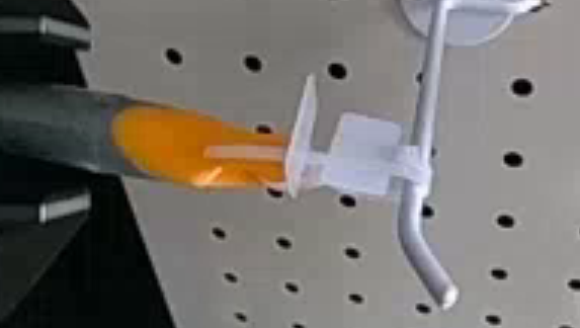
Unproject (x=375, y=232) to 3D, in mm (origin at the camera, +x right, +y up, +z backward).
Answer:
(34, -26, -256)

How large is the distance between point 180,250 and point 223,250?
22 mm

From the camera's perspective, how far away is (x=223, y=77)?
0.228 metres

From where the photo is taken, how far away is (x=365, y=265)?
0.890ft

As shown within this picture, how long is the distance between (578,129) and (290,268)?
5.47 inches

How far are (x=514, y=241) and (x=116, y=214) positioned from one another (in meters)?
0.198

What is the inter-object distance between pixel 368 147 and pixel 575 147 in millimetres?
106

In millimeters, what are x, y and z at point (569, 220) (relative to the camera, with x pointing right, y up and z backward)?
(98, -20, -222)

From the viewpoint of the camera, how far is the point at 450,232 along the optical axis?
244 millimetres

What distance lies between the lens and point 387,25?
0.638 feet

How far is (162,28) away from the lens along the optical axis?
22.3 cm

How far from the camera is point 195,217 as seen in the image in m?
0.284

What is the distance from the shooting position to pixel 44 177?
0.362 m

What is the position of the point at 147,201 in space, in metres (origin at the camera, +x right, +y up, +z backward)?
(-0.059, -0.016, -0.287)

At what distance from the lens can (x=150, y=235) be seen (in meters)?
0.303

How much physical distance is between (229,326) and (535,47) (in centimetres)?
21.2

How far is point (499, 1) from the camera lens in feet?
0.568
